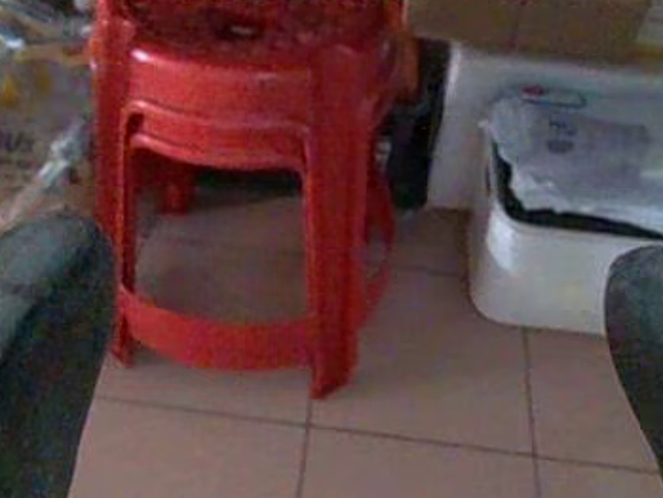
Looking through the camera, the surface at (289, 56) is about 69.6 cm away.
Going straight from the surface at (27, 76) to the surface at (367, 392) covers 60.4 cm.
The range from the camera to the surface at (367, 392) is 102.4 cm.
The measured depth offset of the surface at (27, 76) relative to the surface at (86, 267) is 88.4 cm.
